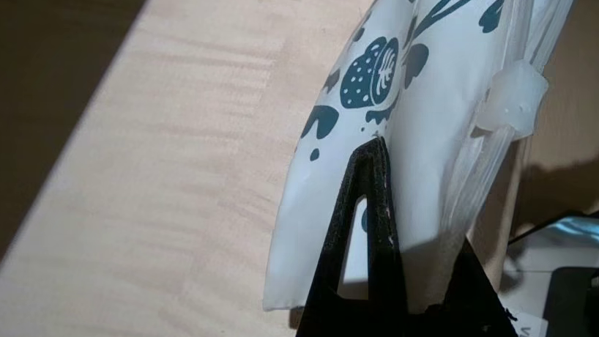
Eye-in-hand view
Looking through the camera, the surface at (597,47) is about 1049 millimeters away.
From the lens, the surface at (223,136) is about 233 millimeters away.
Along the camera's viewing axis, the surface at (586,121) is 992 millimeters out.
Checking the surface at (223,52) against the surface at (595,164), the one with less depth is the surface at (223,52).
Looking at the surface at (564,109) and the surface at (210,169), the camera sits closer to the surface at (210,169).
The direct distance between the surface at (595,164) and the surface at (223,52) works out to 975 millimeters.
